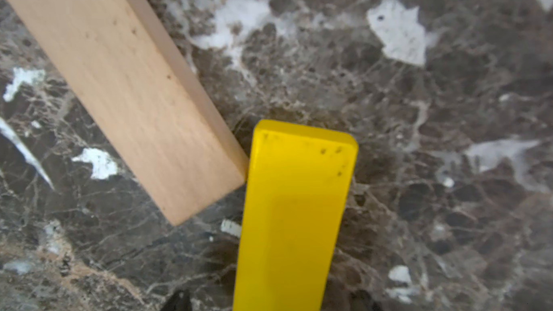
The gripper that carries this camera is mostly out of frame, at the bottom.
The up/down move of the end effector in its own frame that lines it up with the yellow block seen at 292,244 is 25 mm up.
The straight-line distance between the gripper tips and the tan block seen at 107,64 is 89 mm.
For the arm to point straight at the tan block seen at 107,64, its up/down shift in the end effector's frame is 74 mm up.
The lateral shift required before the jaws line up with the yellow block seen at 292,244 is 7 mm right.
